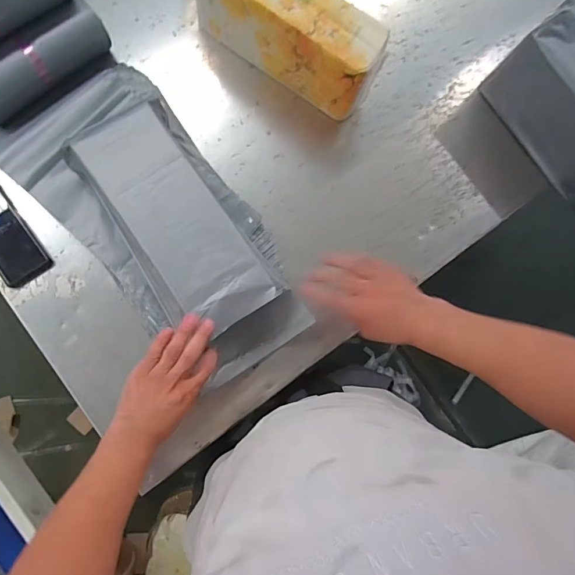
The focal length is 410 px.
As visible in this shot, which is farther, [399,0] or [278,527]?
[399,0]

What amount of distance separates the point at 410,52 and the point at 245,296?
1.909ft

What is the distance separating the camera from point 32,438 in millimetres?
1318

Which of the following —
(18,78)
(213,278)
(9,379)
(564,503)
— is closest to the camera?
(564,503)

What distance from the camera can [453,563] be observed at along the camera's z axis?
212mm

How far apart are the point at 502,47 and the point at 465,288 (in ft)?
2.792

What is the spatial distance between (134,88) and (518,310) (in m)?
1.298

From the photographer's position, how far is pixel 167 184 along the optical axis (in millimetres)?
574

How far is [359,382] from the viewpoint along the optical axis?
63.8 centimetres

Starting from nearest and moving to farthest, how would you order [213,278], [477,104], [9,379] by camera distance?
[213,278] → [477,104] → [9,379]

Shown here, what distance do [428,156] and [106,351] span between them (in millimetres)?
643

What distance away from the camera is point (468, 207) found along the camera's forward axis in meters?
0.746

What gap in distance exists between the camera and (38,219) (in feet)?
2.091

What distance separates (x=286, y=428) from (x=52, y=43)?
679 millimetres

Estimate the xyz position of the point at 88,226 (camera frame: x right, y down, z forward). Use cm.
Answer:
(-32.2, -9.7, 64.0)

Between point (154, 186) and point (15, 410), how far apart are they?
118.8cm

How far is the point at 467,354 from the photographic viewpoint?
1.572ft

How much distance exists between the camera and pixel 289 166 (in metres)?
0.718

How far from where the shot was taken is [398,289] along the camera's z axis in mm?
537

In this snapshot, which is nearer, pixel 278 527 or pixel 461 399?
pixel 278 527

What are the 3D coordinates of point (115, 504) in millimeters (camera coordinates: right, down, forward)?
(-189, 239, 426)

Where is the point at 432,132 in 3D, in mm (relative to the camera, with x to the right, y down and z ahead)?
(261, -279, 780)

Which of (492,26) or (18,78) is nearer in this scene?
(18,78)
